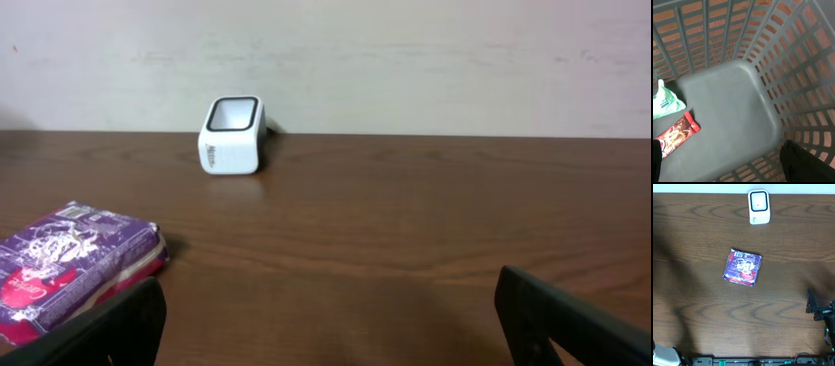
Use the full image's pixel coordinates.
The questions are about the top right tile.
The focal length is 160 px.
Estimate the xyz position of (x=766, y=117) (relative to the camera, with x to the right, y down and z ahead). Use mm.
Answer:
(51, 61, 398)

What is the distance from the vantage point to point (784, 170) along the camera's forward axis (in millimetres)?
94

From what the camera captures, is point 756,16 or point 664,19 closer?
point 664,19

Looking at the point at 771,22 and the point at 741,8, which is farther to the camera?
the point at 771,22

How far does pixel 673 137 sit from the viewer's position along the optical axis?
0.323m

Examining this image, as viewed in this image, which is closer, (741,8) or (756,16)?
(741,8)

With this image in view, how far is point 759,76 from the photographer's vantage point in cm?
40.0

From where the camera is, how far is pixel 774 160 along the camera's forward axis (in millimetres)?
334

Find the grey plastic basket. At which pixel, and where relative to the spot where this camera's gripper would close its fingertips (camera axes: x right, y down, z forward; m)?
[800, 75], offset (0.106, -0.058, 0.191)

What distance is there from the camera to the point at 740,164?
0.356m

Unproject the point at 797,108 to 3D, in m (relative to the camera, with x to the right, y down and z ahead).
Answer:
(0.098, 0.033, 0.325)

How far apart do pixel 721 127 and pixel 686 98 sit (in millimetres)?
105

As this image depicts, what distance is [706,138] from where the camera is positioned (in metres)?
0.357

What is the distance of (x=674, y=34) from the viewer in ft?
0.723

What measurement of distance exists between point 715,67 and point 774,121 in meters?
0.188

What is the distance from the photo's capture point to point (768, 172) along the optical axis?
0.303 m

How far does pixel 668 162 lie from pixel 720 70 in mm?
235

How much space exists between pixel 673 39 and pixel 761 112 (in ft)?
0.838
